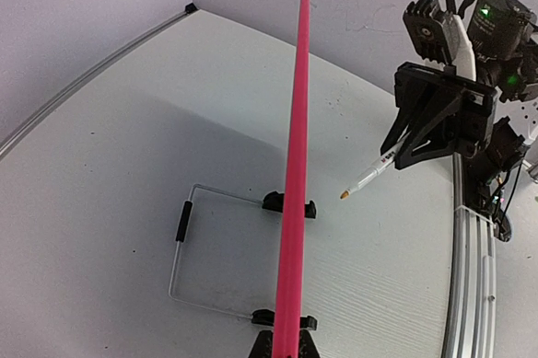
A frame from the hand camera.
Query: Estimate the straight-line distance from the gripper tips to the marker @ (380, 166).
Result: roughly 17.2cm
